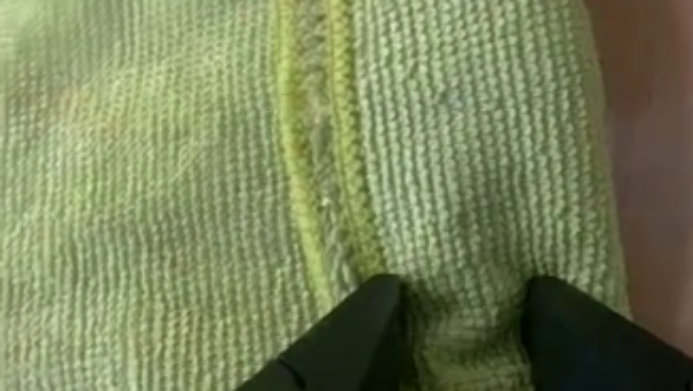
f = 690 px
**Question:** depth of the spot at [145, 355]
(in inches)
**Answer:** Close to 5.0 inches.

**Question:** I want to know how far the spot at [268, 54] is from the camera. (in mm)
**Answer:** 129 millimeters, roughly.

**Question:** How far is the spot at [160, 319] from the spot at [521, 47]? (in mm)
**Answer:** Roughly 78 millimeters.

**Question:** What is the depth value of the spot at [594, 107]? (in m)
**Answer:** Around 0.105 meters.

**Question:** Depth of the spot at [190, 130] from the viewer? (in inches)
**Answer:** Estimated at 5.1 inches.

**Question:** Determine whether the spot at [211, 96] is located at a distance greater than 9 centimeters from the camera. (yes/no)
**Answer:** yes

